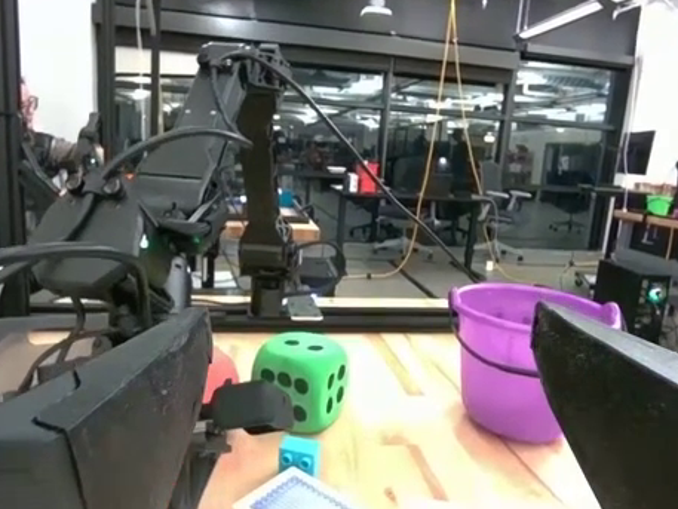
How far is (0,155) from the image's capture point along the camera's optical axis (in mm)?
615

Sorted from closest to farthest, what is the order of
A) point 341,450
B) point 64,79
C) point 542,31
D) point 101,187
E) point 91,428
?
point 91,428 < point 101,187 < point 341,450 < point 64,79 < point 542,31

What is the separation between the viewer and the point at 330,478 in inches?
16.48

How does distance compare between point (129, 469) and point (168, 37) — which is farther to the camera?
point (168, 37)

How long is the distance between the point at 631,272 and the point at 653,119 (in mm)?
1675

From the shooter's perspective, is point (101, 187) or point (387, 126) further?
point (387, 126)

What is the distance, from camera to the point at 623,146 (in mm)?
3710

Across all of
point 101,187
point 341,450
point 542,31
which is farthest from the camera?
point 542,31

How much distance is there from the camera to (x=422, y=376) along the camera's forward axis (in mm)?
630

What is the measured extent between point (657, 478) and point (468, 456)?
1.401 ft

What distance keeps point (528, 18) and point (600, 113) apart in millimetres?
1247

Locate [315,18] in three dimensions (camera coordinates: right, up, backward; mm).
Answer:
(-216, 2138, -4344)

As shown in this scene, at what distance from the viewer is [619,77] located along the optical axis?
493.8 centimetres

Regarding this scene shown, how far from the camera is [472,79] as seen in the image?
15.571 feet

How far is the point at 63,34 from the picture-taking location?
10.733 ft

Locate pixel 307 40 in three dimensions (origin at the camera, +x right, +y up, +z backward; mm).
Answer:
(-284, 1942, -4362)

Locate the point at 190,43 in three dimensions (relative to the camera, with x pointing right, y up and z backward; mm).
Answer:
(-1289, 1830, -4154)

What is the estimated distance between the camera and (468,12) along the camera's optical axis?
181.63 inches

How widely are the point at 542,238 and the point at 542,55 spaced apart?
1844 mm

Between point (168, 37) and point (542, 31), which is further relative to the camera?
point (542, 31)

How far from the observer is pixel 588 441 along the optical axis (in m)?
0.088

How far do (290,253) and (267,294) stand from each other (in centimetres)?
7.2

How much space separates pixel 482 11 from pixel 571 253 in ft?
8.633
